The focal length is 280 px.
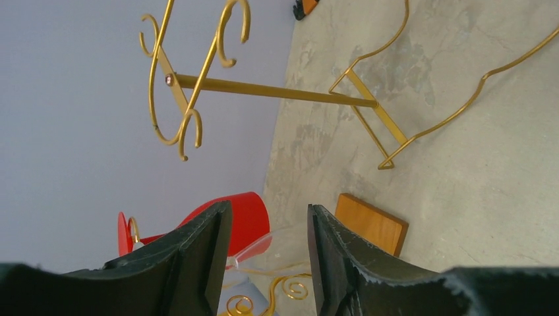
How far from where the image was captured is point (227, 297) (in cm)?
74.0

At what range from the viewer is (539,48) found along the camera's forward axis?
29.5 centimetres

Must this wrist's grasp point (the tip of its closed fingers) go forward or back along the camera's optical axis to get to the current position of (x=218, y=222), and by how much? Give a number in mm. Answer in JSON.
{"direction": "back", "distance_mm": 33}

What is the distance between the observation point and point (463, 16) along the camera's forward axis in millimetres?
351

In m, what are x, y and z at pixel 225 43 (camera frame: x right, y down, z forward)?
(-0.112, -0.222, 0.536)

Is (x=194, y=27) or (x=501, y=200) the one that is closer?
(x=501, y=200)

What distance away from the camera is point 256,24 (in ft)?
1.822

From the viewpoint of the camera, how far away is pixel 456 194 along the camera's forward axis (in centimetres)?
36.1

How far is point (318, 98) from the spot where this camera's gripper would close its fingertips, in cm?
20.5

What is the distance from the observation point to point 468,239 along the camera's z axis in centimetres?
35.0

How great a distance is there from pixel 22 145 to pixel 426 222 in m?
0.600

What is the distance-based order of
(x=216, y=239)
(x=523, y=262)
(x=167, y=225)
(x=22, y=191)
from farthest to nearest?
(x=167, y=225), (x=22, y=191), (x=523, y=262), (x=216, y=239)

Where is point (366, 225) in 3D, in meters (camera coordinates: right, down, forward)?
(0.129, 0.102, 0.442)

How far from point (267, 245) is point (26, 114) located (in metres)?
0.405

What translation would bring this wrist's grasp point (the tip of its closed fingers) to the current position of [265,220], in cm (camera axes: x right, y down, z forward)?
(-1.5, 5.2, 21.5)

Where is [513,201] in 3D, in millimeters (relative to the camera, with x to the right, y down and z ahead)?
(258, 47, 316)

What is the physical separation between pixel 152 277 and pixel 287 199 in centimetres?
56.4

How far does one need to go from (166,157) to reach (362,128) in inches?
14.34

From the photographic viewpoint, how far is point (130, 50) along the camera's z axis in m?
0.452

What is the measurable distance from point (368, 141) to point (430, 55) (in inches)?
5.91

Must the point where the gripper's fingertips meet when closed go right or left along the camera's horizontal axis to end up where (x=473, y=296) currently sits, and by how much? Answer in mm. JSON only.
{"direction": "right", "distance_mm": 30}

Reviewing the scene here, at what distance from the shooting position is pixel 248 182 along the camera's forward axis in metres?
0.668

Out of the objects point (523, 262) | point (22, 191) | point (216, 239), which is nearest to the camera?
point (216, 239)

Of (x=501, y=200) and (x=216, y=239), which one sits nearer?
(x=216, y=239)

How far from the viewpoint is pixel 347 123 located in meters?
0.493

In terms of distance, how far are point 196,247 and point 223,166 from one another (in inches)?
21.17

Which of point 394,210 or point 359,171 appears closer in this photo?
point 394,210
